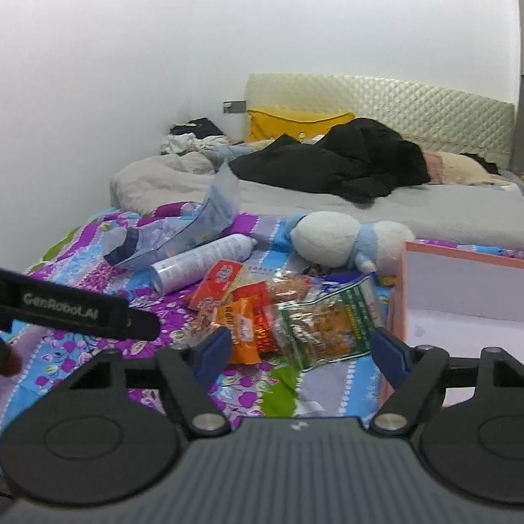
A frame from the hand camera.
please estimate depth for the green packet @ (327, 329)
16.2 inches from the camera.

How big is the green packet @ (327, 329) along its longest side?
5.6 inches.

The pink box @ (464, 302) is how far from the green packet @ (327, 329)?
9.6 inches

